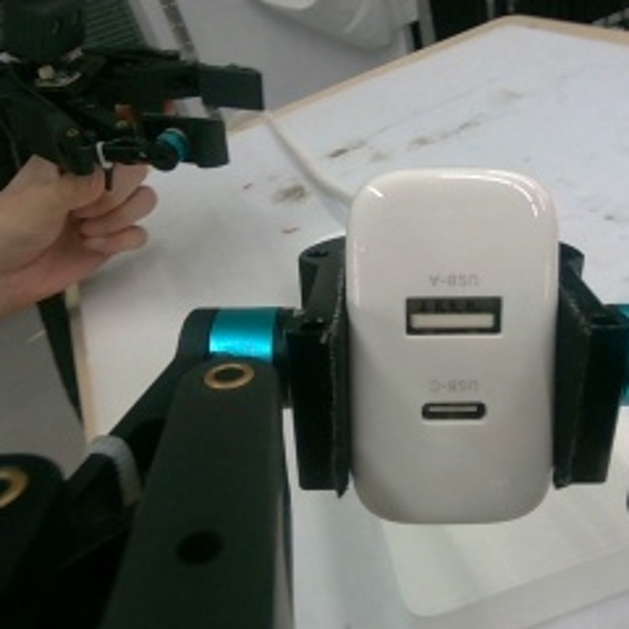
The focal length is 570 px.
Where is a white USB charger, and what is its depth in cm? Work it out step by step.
Pixel: (452, 342)
Opposite edges: (453, 169), (453, 522)
Apparent span = 522 - 169 = 353 px
True span ≈ 5.8 cm
Depth = focal length · true span / apparent span = 570 · 5.8 / 353 = 9.4 cm
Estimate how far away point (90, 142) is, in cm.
27.4
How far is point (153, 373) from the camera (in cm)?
30.9
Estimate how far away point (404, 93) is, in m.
0.548
